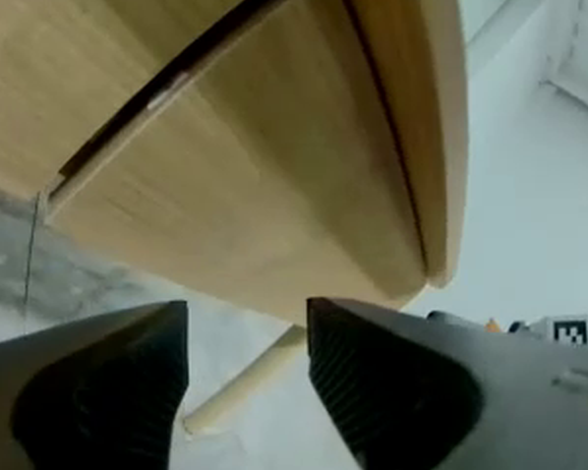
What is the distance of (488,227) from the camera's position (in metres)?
2.039

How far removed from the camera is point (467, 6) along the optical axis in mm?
1179

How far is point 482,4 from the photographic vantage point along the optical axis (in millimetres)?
1229

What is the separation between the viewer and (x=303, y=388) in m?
1.003

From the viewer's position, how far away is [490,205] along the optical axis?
2.058 m

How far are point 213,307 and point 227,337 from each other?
3.42 inches

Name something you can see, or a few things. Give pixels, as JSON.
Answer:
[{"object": "drawer", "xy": [244, 160]}, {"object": "table leg", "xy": [236, 386]}]

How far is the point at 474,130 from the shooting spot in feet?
5.739

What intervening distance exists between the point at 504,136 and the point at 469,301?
126.1cm

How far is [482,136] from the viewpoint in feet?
6.232

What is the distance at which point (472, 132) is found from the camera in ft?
5.728

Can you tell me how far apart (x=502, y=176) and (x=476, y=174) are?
0.640 feet

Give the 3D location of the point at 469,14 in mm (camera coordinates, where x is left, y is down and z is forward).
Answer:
(-1005, -1084, 1225)

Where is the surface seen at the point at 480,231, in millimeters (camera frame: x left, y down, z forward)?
(-1330, 29, 2054)
